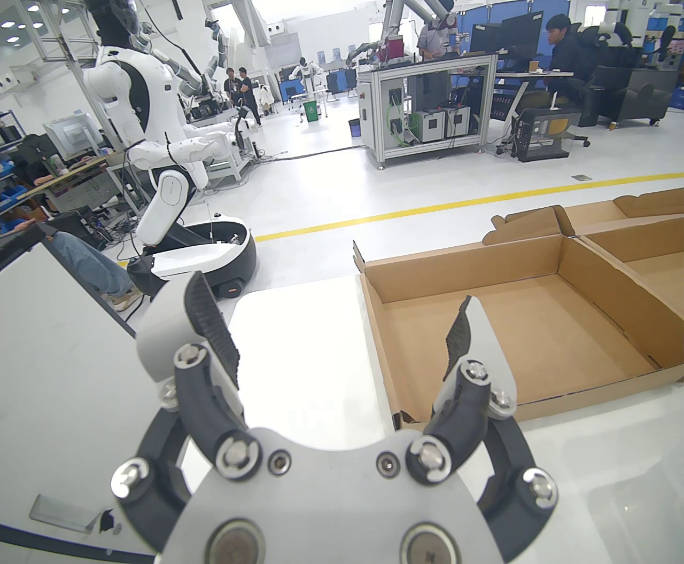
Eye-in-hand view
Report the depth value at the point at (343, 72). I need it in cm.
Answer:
541.9
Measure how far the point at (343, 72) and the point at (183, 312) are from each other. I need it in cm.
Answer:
711.4
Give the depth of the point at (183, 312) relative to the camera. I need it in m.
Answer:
0.088
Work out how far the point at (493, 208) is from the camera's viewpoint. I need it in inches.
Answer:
74.7
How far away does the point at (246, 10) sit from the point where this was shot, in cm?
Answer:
452.0
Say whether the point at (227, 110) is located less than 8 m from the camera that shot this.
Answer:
Yes
